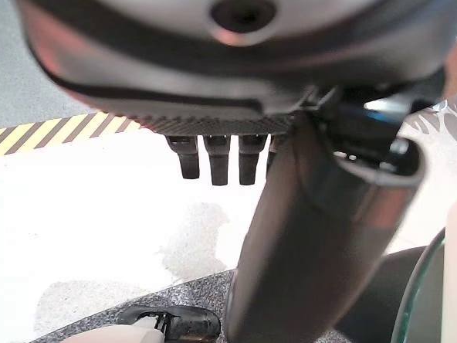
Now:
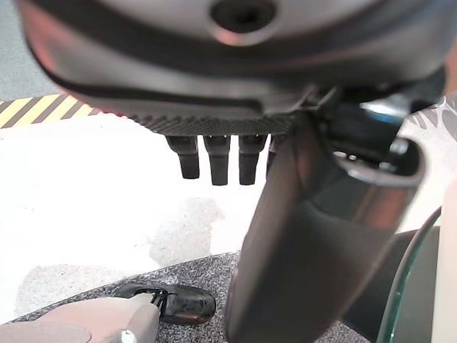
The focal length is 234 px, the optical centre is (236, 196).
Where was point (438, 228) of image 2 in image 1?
[442, 247]
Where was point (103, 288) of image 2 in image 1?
[107, 312]
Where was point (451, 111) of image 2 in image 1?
[453, 114]
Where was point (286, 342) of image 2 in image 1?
on the gripper
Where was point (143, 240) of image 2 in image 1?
[146, 261]
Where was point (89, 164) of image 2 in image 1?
[91, 186]
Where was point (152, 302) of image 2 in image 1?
[156, 327]
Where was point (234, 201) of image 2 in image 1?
[236, 216]
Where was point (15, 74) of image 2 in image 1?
[17, 101]
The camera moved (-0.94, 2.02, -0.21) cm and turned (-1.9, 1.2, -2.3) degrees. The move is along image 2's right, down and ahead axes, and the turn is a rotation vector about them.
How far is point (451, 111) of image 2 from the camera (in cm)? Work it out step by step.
In image 1: (453, 114)
Lens distortion: small
With the camera's turn undone = (453, 114) rotated by (1.9, -1.2, 2.3) degrees = (450, 116)
Shift in y = 116 - 111 = 5 px, too small to triangulate
Depth ~ 105.4 cm
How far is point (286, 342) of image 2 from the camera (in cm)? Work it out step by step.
In image 1: it moves with the camera, so can't triangulate
Depth ~ 9.2 cm
